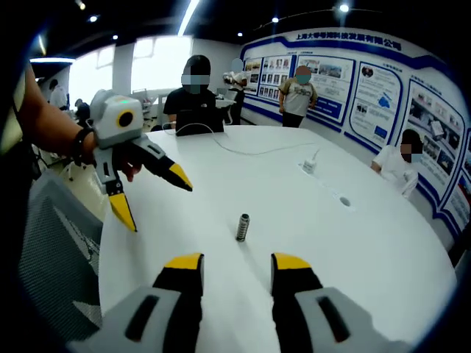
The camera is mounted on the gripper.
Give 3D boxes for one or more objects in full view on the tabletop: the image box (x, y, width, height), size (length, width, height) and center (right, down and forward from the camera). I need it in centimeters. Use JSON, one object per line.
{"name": "metal spring", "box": [236, 214, 13, 27], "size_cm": [1.5, 1.2, 5.8], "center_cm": [1.1, 8.4, 23.6]}

